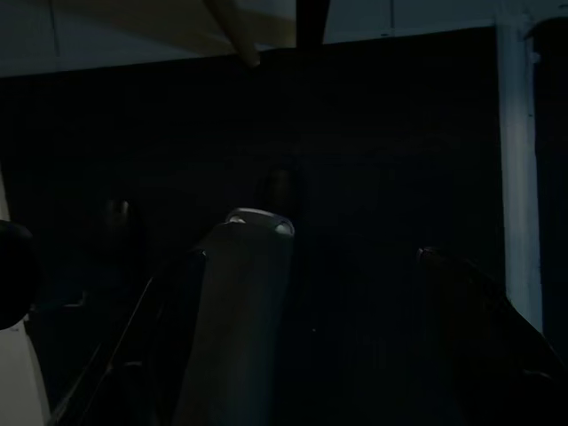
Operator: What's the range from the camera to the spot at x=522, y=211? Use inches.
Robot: 24.1 inches
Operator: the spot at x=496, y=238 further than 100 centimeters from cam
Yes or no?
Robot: No
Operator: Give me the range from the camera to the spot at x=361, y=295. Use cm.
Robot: 63.9 centimeters
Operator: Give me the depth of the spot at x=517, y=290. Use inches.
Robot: 24.7 inches
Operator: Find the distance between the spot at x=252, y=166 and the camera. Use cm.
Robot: 62.0 centimeters
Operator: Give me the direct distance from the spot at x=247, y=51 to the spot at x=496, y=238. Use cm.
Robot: 53.6 centimeters
